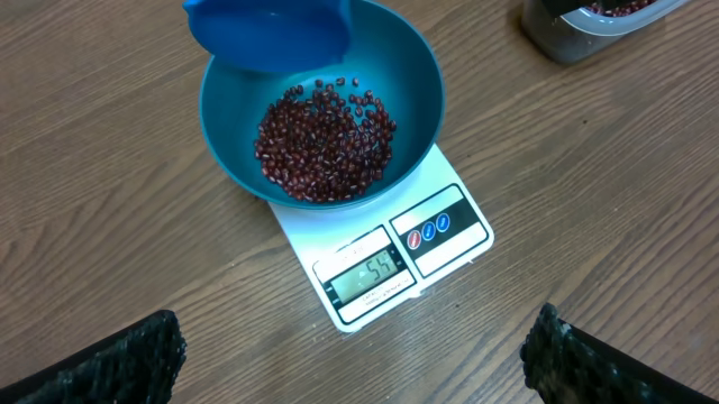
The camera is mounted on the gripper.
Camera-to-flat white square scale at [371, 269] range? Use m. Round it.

0.30m

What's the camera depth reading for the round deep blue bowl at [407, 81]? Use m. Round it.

0.29m

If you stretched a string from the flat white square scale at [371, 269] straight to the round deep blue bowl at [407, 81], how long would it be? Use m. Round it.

0.15m

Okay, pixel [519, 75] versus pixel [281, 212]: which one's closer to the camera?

pixel [281, 212]

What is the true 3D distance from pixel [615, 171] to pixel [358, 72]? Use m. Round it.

0.25m

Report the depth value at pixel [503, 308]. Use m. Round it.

0.30m

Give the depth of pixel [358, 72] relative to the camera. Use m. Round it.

0.31m

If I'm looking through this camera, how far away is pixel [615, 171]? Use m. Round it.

0.34m

